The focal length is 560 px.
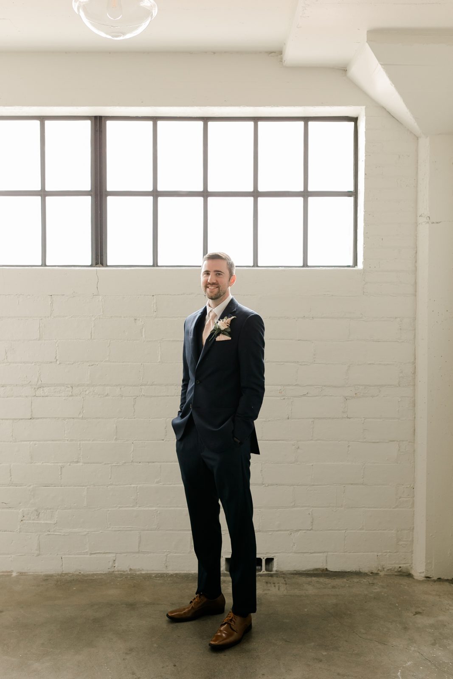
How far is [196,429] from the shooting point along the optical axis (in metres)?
2.58

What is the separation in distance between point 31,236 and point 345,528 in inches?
102

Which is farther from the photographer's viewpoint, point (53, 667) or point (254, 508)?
point (254, 508)

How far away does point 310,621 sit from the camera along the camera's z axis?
9.00ft

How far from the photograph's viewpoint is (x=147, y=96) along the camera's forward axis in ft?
10.7

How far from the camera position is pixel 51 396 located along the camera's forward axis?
130 inches

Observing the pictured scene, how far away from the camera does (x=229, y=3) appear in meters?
2.77

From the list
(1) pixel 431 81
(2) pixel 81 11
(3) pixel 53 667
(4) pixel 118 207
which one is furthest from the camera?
(4) pixel 118 207

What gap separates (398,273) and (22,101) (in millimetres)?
2418

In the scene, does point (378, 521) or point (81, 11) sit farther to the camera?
point (378, 521)

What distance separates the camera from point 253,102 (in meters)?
3.26

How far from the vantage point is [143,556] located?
3299 millimetres

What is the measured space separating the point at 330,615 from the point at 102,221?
2.54m

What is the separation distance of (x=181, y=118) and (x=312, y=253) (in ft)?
3.79

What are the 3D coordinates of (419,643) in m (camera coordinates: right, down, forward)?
(0.88, 1.39, 2.54)

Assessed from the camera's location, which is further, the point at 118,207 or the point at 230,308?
the point at 118,207

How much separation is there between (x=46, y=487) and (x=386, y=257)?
95.6 inches

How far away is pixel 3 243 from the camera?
136 inches

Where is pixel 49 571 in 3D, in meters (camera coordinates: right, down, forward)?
(-1.05, 1.37, 3.30)

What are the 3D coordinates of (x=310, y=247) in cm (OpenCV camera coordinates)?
(52, -57, 343)

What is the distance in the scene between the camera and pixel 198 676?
90.3 inches

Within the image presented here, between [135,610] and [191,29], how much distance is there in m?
3.08

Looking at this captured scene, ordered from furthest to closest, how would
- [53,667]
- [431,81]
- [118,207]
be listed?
[118,207] > [431,81] > [53,667]
